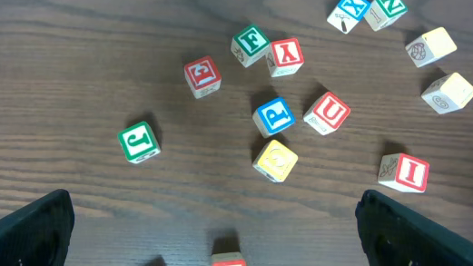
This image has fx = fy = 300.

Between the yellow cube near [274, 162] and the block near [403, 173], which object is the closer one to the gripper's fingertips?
the yellow cube
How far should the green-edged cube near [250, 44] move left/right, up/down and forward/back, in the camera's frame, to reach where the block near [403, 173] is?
right: 14.6 centimetres, then down: 13.2 centimetres, then back: 3.0 centimetres
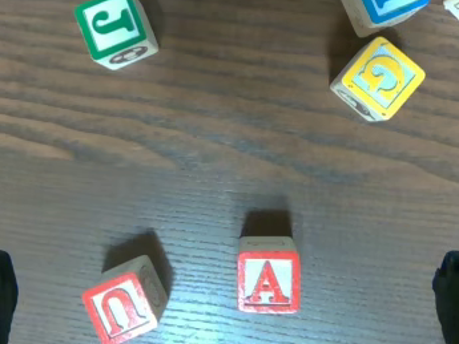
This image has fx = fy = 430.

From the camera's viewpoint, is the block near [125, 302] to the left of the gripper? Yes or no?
yes
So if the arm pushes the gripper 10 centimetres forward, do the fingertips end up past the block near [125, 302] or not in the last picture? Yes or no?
yes
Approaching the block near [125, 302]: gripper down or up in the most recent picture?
down
